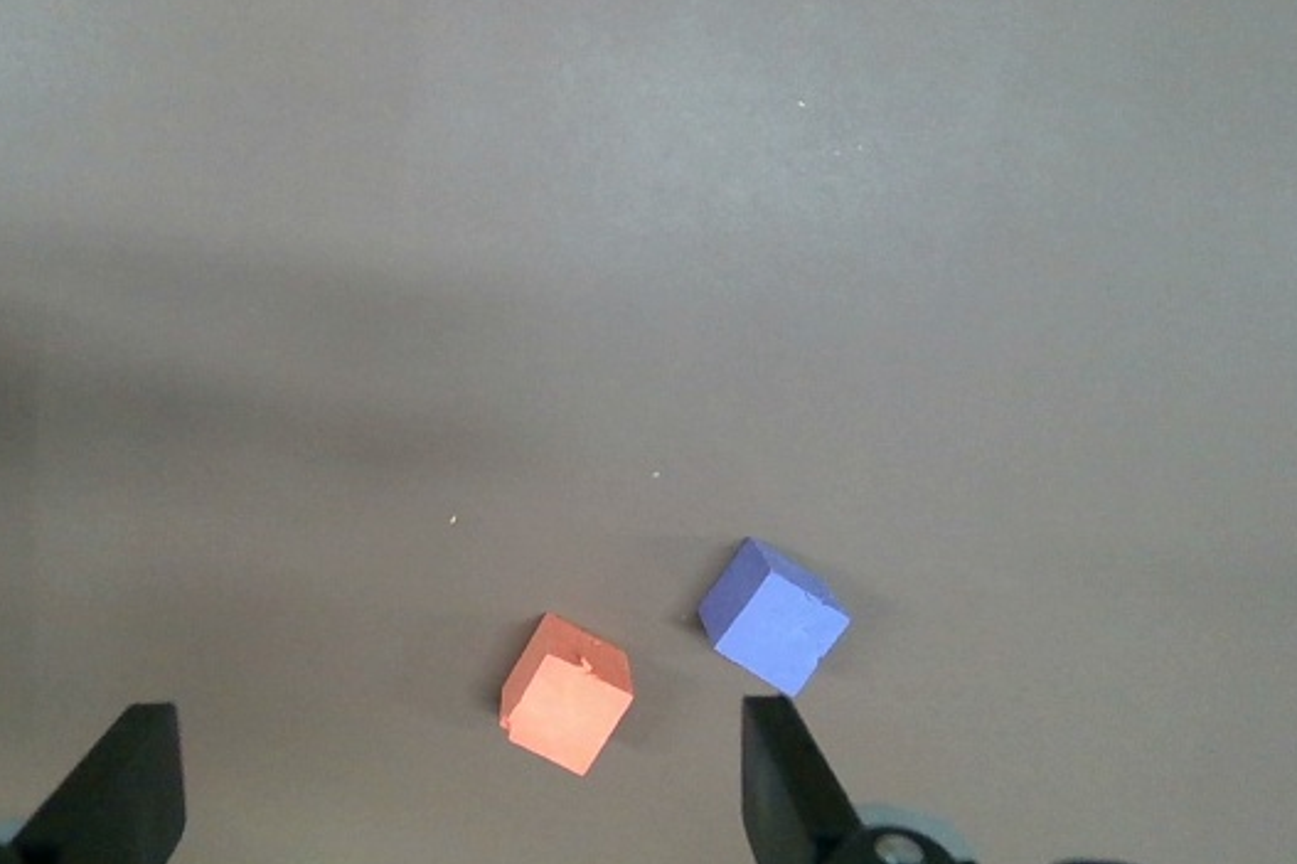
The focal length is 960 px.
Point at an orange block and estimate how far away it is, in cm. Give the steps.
Location: (567, 692)
Opposite edges: (536, 751), (596, 638)
Size in pixels = √((596 - 536)² + (751 - 638)²) = 128 px
True size ≈ 7.6 cm
Depth = focal length × true size / size in pixels = 960 × 7.6 / 128 = 57.0 cm
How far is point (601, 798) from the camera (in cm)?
63.9
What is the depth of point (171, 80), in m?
0.560
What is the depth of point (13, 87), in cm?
56.2
